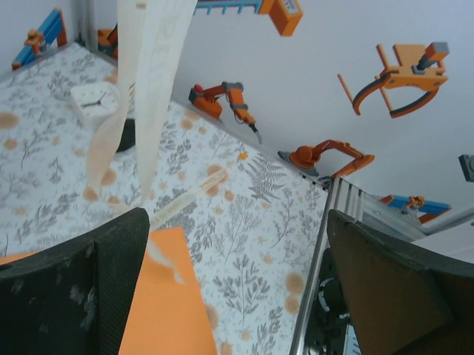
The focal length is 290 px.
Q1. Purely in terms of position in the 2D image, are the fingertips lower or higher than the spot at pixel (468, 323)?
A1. higher

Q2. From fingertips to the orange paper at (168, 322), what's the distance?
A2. 36.4cm

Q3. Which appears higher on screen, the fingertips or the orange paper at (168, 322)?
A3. the fingertips

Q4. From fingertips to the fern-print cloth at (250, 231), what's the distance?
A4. 43.2cm

